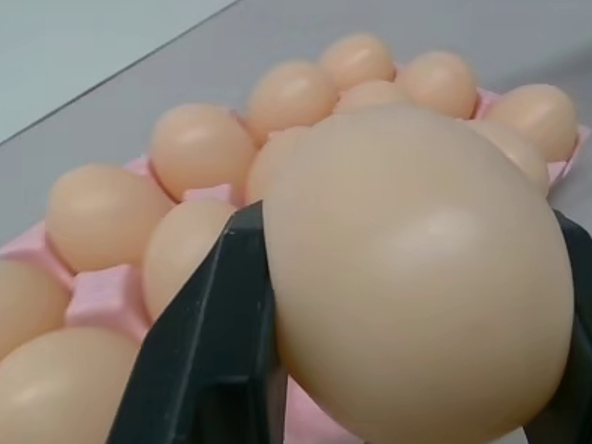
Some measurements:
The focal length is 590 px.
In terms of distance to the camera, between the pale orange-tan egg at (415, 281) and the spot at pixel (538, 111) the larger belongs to the spot at pixel (538, 111).
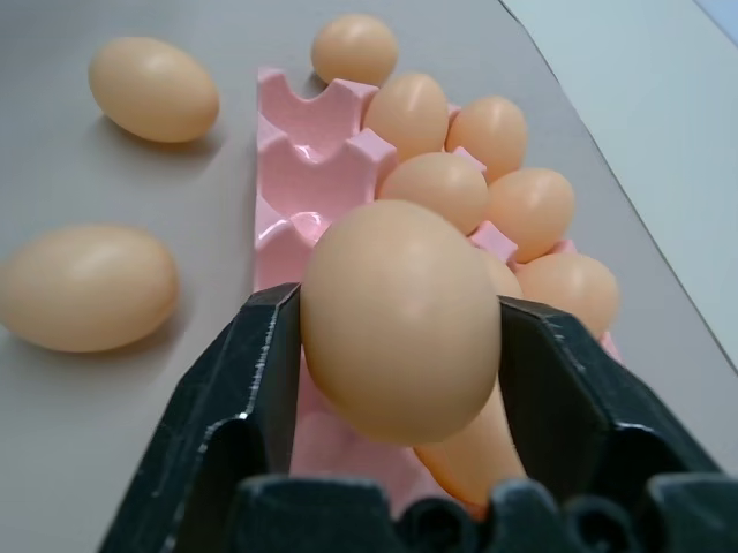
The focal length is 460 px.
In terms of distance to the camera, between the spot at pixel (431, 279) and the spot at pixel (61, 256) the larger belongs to the spot at pixel (61, 256).
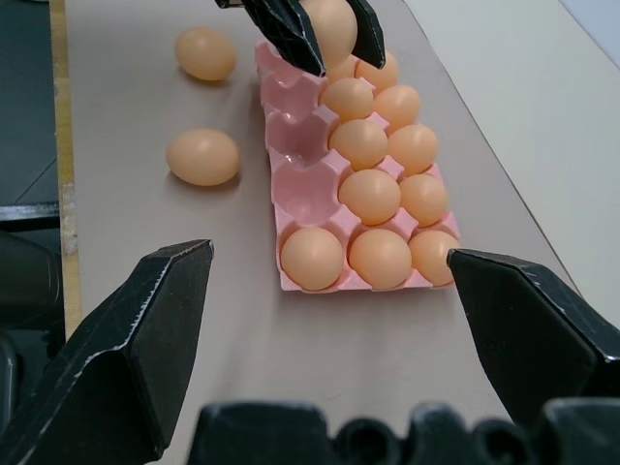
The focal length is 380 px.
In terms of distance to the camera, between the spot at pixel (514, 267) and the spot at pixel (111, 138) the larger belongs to the spot at pixel (111, 138).
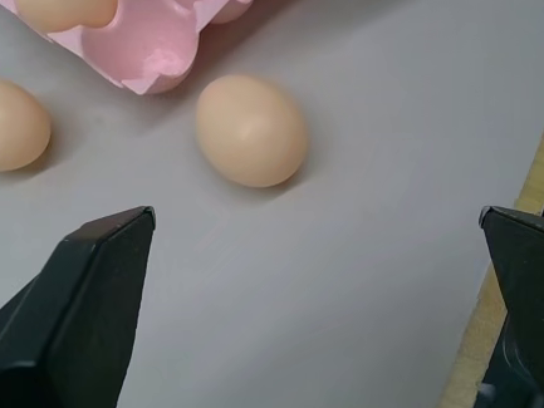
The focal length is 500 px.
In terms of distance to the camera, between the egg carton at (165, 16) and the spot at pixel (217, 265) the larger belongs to the egg carton at (165, 16).
